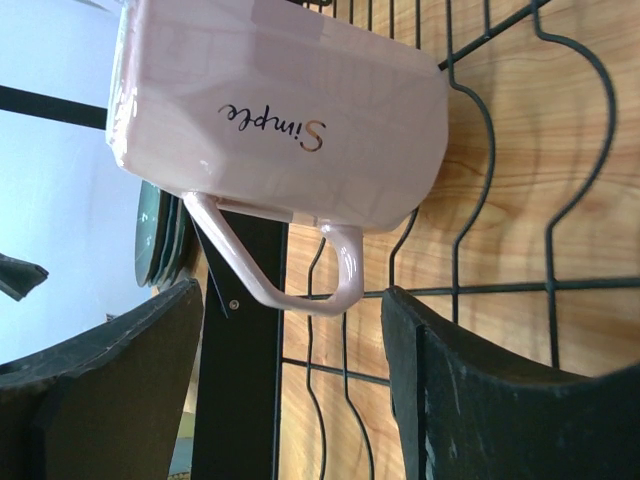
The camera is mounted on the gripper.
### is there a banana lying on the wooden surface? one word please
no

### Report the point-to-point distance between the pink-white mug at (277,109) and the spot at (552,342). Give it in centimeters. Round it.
12 cm

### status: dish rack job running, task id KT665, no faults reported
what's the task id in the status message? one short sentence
the task id is KT665.

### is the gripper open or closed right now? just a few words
open, fingers apart

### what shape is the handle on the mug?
the handle is a rounded, u-like loop.

